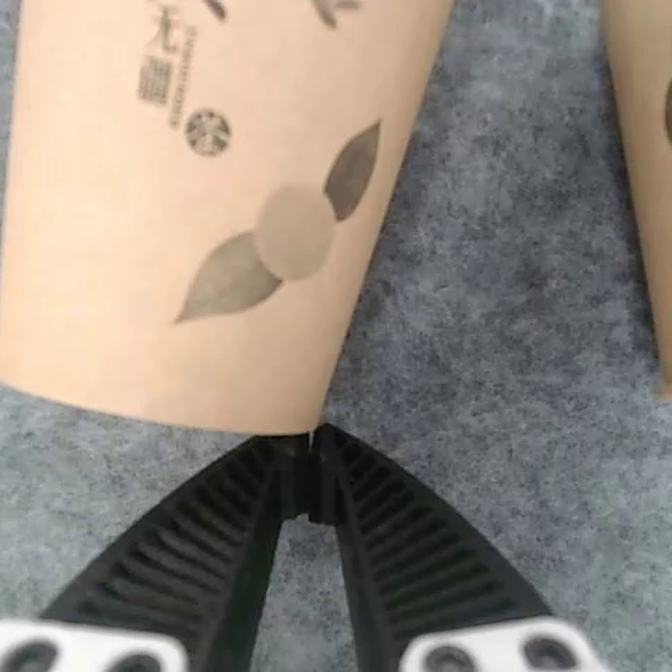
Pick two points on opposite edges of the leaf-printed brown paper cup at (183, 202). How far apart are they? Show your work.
True size ≈ 5.7 cm
Endpoints: (7, 187), (382, 219)
Size in pixels = √((382 − 7)² + (219 − 187)²) = 376 px
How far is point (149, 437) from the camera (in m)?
0.136
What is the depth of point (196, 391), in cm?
9.1
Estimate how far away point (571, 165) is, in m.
0.146
